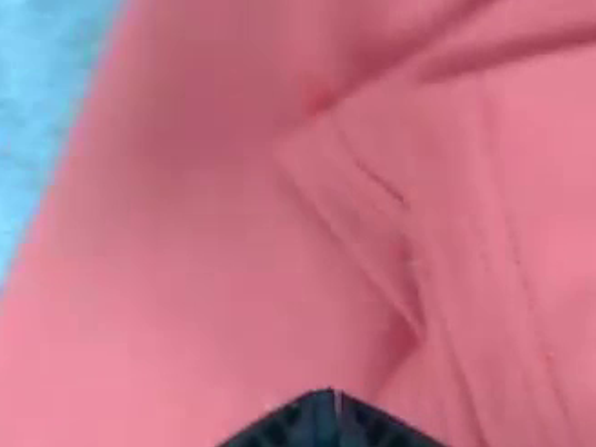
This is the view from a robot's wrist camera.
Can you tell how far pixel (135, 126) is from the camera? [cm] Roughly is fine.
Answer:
19
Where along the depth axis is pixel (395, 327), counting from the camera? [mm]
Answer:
180
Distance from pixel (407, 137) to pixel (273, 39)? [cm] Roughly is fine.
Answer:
4
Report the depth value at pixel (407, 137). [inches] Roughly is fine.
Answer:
6
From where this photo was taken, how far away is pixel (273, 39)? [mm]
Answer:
177
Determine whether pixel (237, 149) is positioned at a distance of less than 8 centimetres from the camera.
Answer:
no
